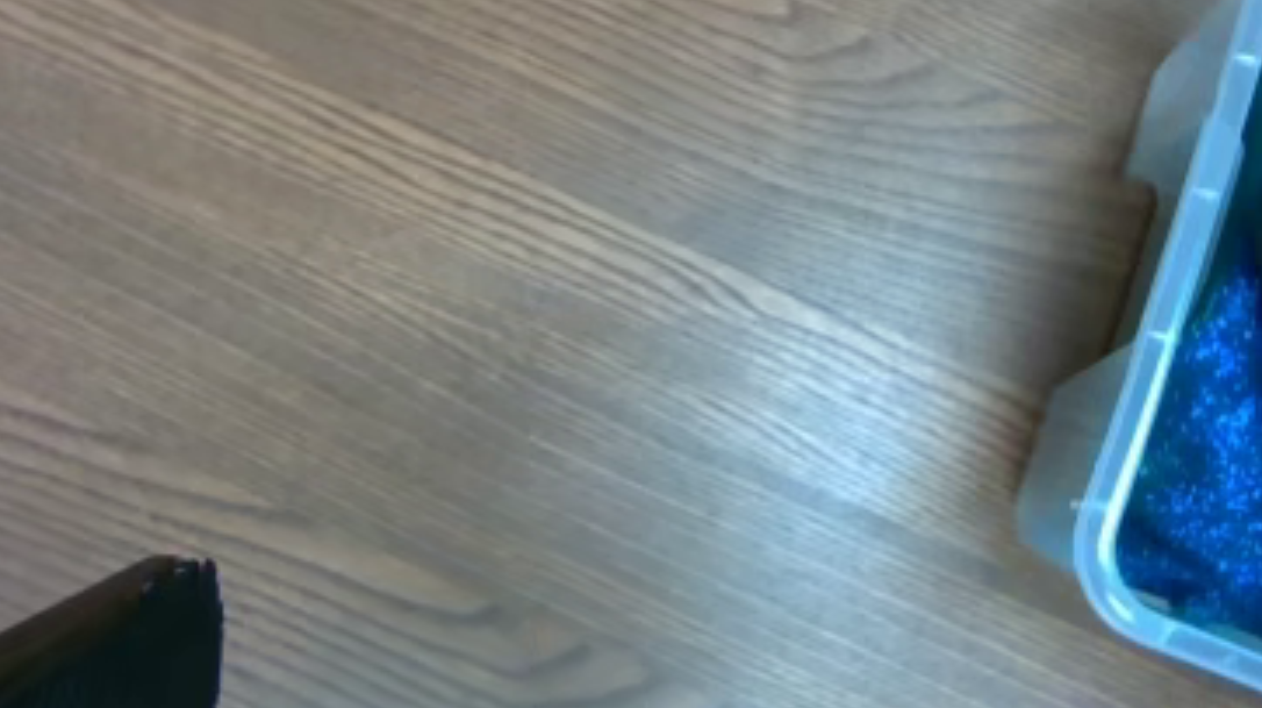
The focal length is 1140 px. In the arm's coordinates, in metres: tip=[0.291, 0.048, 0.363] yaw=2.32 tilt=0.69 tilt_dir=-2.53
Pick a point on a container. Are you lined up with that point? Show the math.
Container: pixel (1225, 172)
Going straight down, the gripper lands at: (646, 518)
Error right in the image ≈ 0.182 m
Error up in the image ≈ 0.115 m
Image right, in the arm's axes = (cos(yaw), sin(yaw)) = (cos(2.32), sin(2.32)) = (-0.681, 0.732)
Image up, in the arm's axes = (-sin(yaw), cos(yaw)) = (-0.732, -0.681)
Move = error right · image right + error up · image up = 0.182 · (-0.681, 0.732) + 0.115 · (-0.732, -0.681) = (-0.208, 0.055) m
Goal = tip + move = (0.291, 0.048) + (-0.208, 0.055) = (0.083, 0.103) m
Length of the move = √((-0.208)² + 0.055²) = 0.215 m
Lined up (within 0.02 m)? 0.215 ≥ 0.02, so no
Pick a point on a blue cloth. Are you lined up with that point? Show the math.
Blue cloth: pixel (1225, 451)
Going straight down, the gripper lands at: (646, 518)
Error right in the image ≈ 0.184 m
Error up in the image ≈ 0.026 m
Image right, in the arm's axes = (cos(yaw), sin(yaw)) = (cos(2.32), sin(2.32)) = (-0.681, 0.732)
Image up, in the arm's axes = (-sin(yaw), cos(yaw)) = (-0.732, -0.681)
Move = error right · image right + error up · image up = 0.184 · (-0.681, 0.732) + 0.026 · (-0.732, -0.681) = (-0.144, 0.117) m
Goal = tip + move = (0.291, 0.048) + (-0.144, 0.117) = (0.147, 0.165) m
Length of the move = √((-0.144)² + 0.117²) = 0.186 m
Lined up (within 0.02 m)? 0.186 ≥ 0.02, so no
